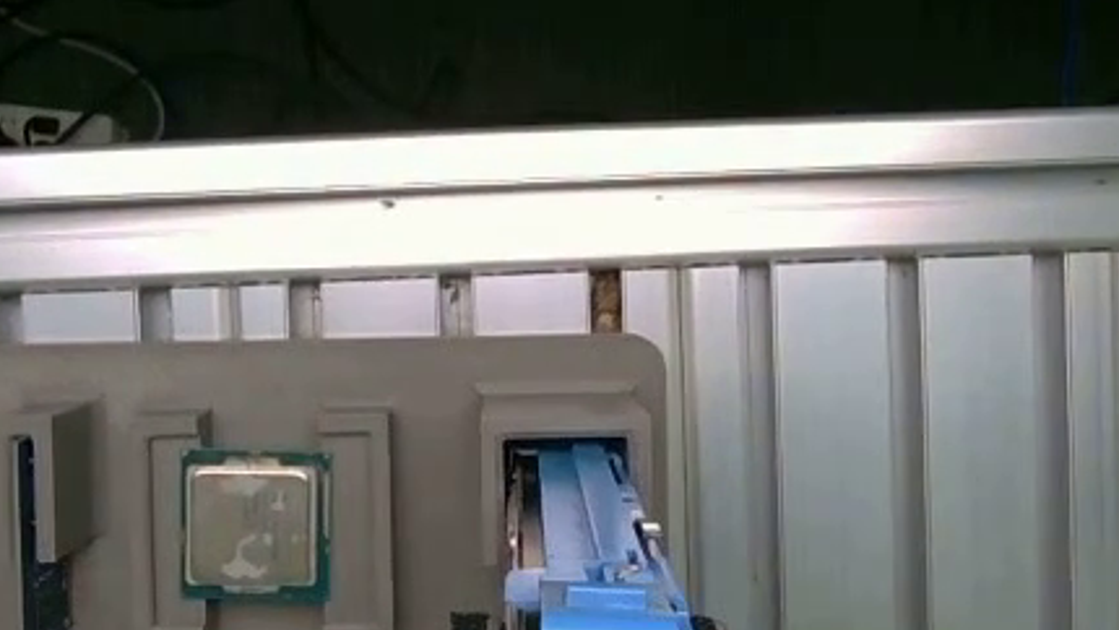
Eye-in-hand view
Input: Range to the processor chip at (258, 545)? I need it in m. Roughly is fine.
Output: 0.25m or so.
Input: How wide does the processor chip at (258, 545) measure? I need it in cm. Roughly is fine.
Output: Approximately 3cm.
